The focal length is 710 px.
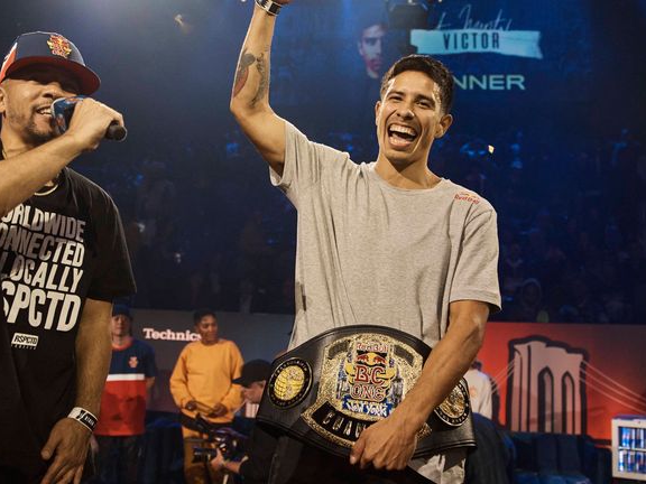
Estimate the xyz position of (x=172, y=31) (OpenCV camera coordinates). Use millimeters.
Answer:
(-2976, -4150, 13925)

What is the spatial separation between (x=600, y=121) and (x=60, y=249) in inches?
564

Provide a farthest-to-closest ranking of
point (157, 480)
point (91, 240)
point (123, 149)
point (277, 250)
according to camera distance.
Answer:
point (123, 149)
point (277, 250)
point (157, 480)
point (91, 240)

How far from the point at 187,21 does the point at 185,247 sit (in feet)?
15.8

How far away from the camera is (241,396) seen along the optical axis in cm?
716

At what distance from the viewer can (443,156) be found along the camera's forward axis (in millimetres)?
11748

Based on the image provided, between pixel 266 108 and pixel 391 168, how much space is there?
0.40m

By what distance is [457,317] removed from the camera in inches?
71.5

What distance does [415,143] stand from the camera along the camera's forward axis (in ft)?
6.65

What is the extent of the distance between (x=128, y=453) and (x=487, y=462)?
3.56 m

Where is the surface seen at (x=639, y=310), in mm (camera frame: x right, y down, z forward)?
(3690, 806, 8565)

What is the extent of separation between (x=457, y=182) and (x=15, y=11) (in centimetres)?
746

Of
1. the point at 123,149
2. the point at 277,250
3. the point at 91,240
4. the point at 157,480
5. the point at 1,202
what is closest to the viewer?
the point at 1,202

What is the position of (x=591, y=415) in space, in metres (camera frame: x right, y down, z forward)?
(2.55, 1.65, 6.96)

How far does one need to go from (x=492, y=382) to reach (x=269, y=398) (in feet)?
19.1

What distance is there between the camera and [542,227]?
10242 millimetres

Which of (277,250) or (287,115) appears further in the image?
(287,115)

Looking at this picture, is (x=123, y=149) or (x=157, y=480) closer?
(x=157, y=480)

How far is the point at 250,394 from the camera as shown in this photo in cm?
682

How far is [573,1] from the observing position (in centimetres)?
1502

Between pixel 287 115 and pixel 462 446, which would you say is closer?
pixel 462 446

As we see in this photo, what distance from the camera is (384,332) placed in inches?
68.3

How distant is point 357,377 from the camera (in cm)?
170
